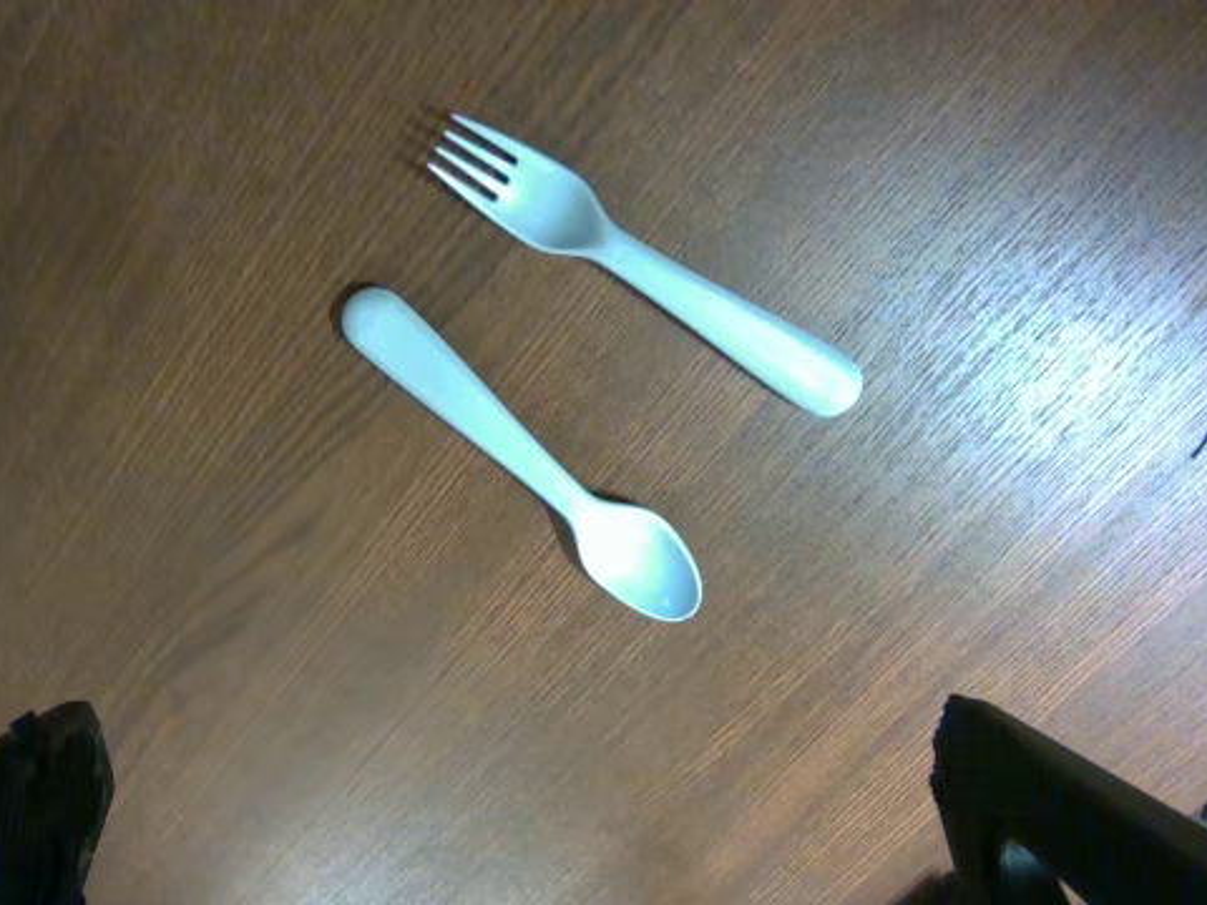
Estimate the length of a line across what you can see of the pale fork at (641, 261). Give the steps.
Actual span ≈ 15.8 cm
Opposite edges: (442, 142), (858, 392)
Span in the image = √((858 − 442)² + (392 − 142)²) = 485 px
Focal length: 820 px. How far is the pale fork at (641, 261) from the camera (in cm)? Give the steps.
Distance from the camera = focal length × actual span ÷ span in the image = 820 × 15.8 ÷ 485 = 26.7 cm
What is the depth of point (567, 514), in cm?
28.6
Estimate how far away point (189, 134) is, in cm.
24.8
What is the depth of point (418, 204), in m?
0.26
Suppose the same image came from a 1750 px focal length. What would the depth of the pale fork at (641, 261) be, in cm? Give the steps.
Distance from the camera = focal length × actual span ÷ span in the image = 1750 × 15.8 ÷ 485 = 57.0 cm
